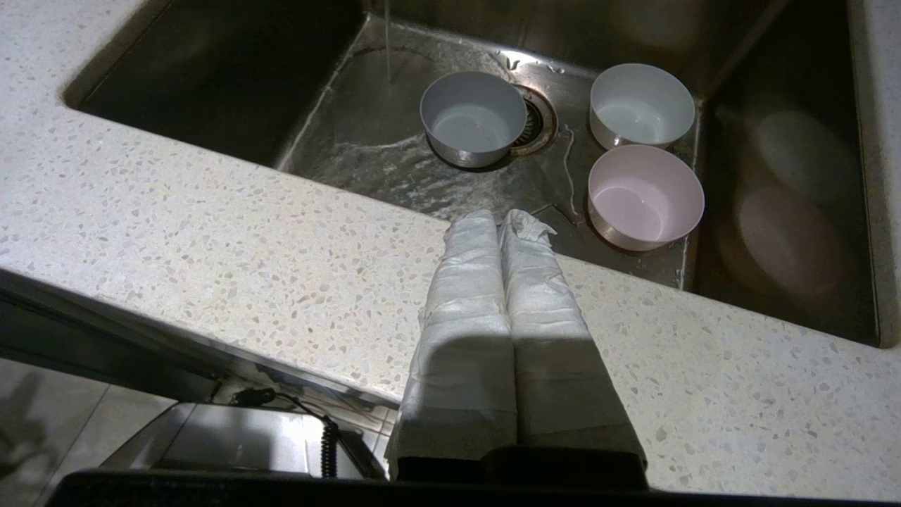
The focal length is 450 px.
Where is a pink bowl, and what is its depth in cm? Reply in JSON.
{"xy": [645, 197], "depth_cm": 50.7}
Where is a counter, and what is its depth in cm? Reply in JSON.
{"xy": [210, 240], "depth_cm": 23.4}
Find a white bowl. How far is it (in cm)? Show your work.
Location: (641, 104)
Edges: (589, 107), (695, 104)
Size in the image = sqrt((695 - 589)^2 + (107 - 104)^2) = 106 px
Actual size: about 12.3 cm
Distance from the camera = focal length * actual size / size in the image = 450 * 12.3 / 106 = 52.2 cm
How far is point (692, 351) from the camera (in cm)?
21.8
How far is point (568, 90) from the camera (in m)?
0.59
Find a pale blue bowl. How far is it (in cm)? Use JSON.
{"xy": [472, 116], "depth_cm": 55.3}
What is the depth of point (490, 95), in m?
0.54
